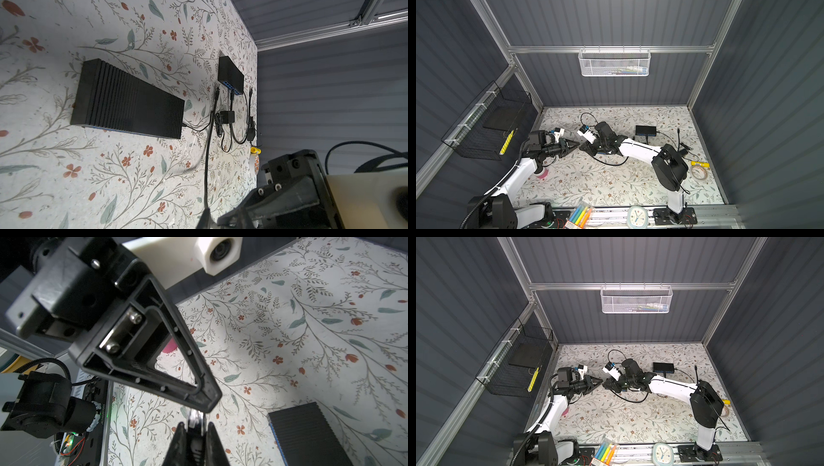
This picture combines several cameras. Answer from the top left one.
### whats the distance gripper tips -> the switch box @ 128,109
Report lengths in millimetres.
Roughly 169 millimetres.

